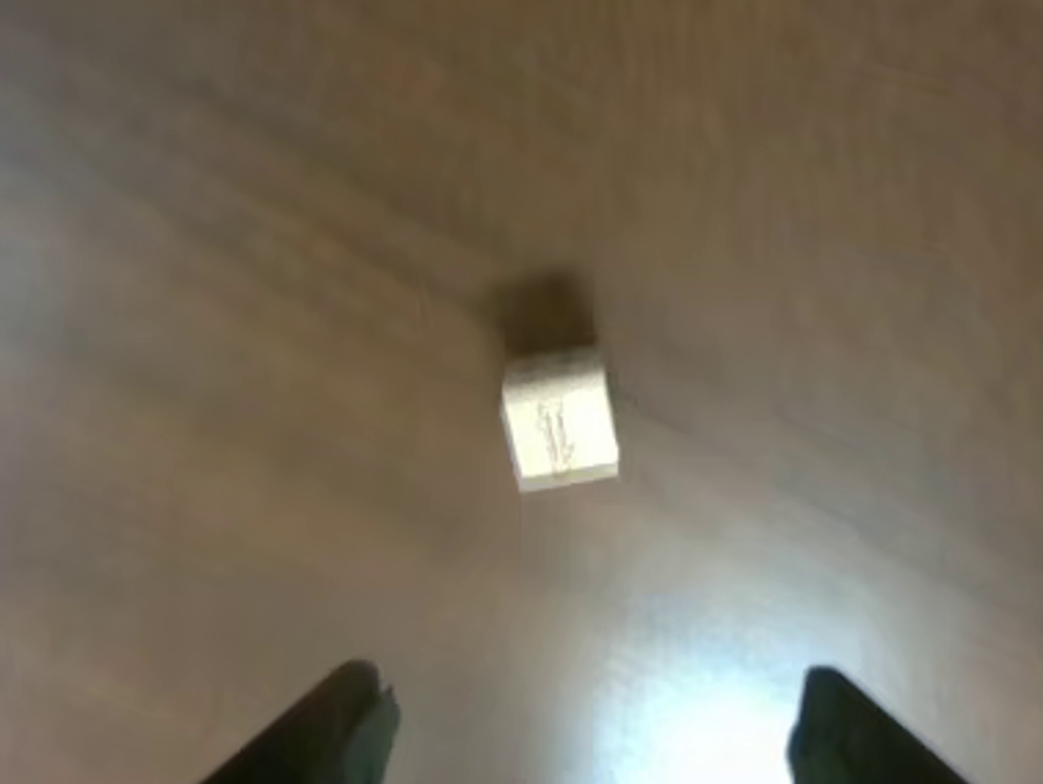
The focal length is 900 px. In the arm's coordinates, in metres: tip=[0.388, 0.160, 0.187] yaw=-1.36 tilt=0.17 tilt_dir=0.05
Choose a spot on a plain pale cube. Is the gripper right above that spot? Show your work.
Plain pale cube: at (553, 387)
Where the gripper would land: (572, 333)
Error right in the picture ≈ -0.005 m
Error up in the picture ≈ -0.010 m
Picture right, in the arm's axes = (cos(yaw), sin(yaw)) = (cos(-1.36), sin(-1.36)) = (0.209, -0.978)
Picture up, in the arm's axes = (-sin(yaw), cos(yaw)) = (0.978, 0.209)
Move = error right × picture right + error up × picture up = -0.005 × (0.209, -0.978) + (-0.010) × (0.978, 0.209) = (-0.011, 0.003) m
New position = tip + move = (0.388, 0.160) + (-0.011, 0.003) = (0.377, 0.163) m
Distance to move = √((-0.011)² + 0.003²) = 0.011 m
Lined up (within 0.02 m)? 0.011 < 0.02, so yes
